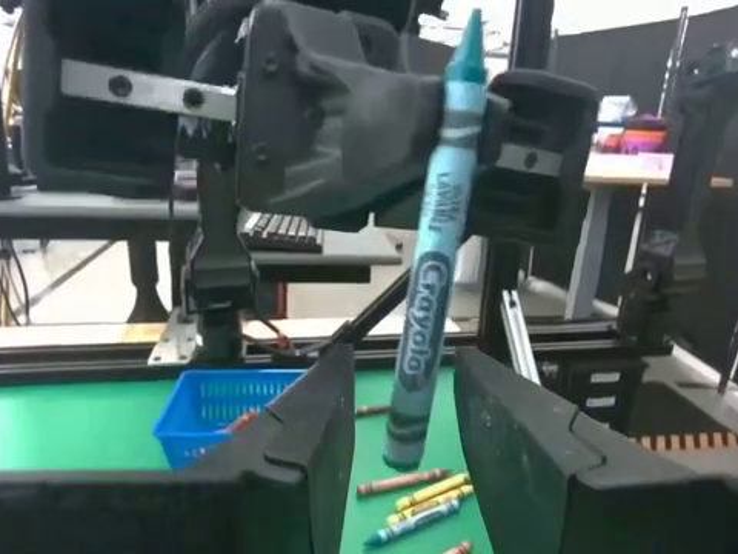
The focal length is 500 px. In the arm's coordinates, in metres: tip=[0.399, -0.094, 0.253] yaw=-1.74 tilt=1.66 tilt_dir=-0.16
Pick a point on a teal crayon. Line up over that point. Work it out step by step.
Teal crayon: pixel (422, 293)
Going straight down, the gripper lands at: (407, 368)
Error right in the picture ~ 0.001 m
Error up in the picture ~ -0.007 m (measured in the arm's xy plane; from this camera angle, the point appears above the landing spot)
Picture right, in the arm's axes = (cos(yaw), sin(yaw)) = (cos(-1.74), sin(-1.74)) = (-0.168, -0.986)
Picture up, in the arm's axes = (-sin(yaw), cos(yaw)) = (0.986, -0.168)
Move = error right * picture right + error up * picture up = 0.001 * (-0.168, -0.986) + (-0.007) * (0.986, -0.168) = (-0.007, 0.000) m
Goal = tip + move = (0.399, -0.094) + (-0.007, 0.000) = (0.392, -0.094) m
Length of the move = sqrt((-0.007)**2 + 0.000**2) = 0.007 m
Lined up already (within 0.02 m)? 0.007 < 0.02, so yes
